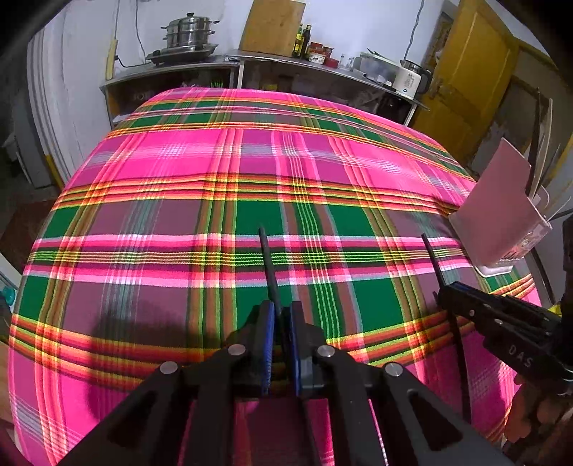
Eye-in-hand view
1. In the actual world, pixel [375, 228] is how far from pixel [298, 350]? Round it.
About 14 cm, straight-line.
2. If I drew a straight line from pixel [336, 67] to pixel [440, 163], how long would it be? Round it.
It comes to 115 cm.
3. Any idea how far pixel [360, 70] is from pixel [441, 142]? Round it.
It's about 82 cm.
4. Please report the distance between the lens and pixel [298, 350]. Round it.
Pixel [298, 350] sits about 8 cm away.
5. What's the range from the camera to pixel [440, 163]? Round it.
35 cm or so.
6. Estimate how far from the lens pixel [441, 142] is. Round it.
Looks like 122 cm.
